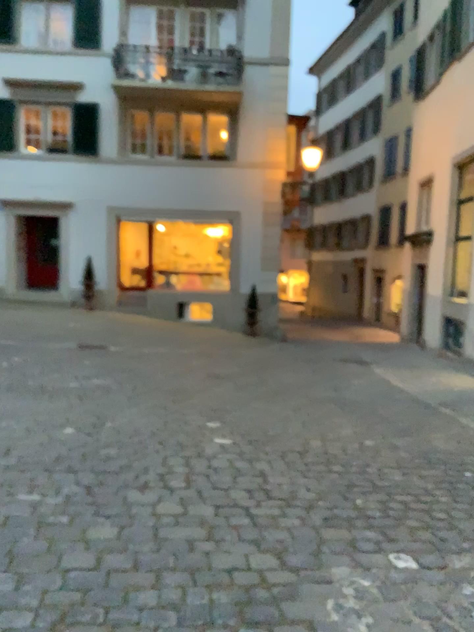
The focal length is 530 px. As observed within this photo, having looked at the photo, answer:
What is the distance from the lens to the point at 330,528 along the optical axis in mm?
2859

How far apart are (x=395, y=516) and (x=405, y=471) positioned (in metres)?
0.89

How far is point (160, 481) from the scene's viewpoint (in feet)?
10.9

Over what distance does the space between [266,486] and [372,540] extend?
0.82 m

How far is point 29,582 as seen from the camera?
2.15 meters

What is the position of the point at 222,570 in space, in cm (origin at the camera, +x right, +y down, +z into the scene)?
(-6, 115, 234)

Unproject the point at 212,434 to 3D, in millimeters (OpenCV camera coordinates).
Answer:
(-198, 1048, 4430)

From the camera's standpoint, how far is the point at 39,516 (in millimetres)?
2697

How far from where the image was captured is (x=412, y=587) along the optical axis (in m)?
2.38

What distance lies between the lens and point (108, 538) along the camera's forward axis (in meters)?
2.53

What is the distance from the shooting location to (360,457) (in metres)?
4.22

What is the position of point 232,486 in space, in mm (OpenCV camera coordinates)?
(-25, 1117, 3342)

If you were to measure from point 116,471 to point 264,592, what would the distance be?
1499 mm

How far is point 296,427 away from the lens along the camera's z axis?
4.88m

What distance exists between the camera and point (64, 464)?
3.44 meters
